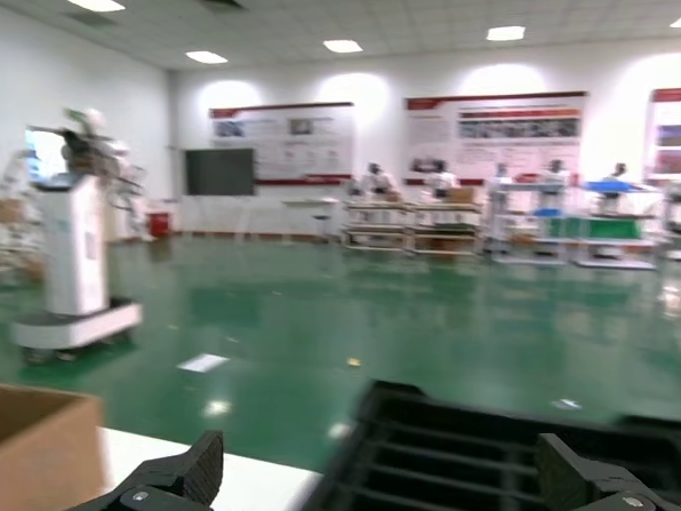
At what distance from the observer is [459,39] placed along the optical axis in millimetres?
7044

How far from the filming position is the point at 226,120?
27.758ft

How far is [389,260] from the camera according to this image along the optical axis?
6878 millimetres

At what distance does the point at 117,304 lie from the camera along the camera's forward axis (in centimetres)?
332.4

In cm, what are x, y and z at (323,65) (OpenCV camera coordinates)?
(-29.7, -339.7, 798.9)

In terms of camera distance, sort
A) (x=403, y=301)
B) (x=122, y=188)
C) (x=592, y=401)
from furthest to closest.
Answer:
(x=403, y=301) > (x=122, y=188) > (x=592, y=401)

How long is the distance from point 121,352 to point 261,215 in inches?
210.12

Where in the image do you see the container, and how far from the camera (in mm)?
(489, 445), 471 mm

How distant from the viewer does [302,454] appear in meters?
1.948

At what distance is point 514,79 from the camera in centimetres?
705.5

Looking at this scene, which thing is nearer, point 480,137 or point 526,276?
point 526,276

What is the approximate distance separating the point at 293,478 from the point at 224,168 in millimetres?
7992

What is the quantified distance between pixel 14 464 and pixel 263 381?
2.341 metres

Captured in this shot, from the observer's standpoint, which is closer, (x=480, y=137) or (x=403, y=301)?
(x=403, y=301)

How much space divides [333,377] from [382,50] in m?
6.538

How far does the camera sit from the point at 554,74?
685.2cm

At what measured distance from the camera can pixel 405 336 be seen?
3495 millimetres

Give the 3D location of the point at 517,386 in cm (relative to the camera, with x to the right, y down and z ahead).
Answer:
(102.7, 76.6, 257.2)
